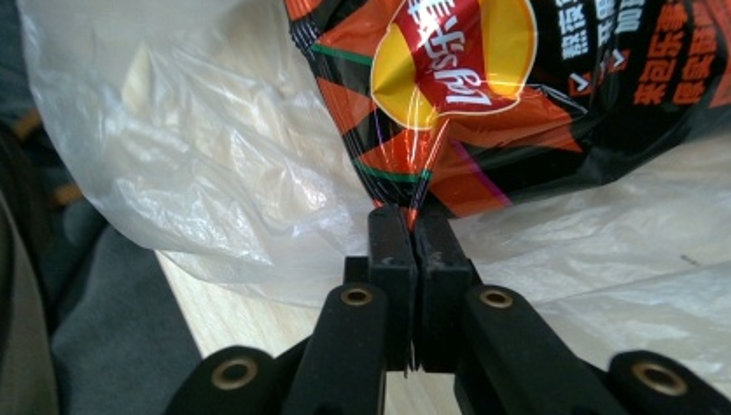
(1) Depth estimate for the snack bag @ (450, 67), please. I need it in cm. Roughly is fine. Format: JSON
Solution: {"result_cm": 11}
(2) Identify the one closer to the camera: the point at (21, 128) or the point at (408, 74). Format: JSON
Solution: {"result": "point at (408, 74)"}
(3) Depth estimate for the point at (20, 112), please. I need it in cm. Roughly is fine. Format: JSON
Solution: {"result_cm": 25}
